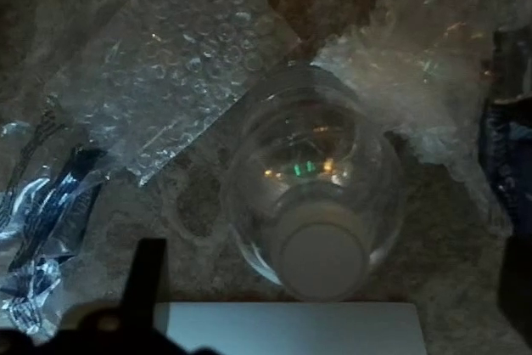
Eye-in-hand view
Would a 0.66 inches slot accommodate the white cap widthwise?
no
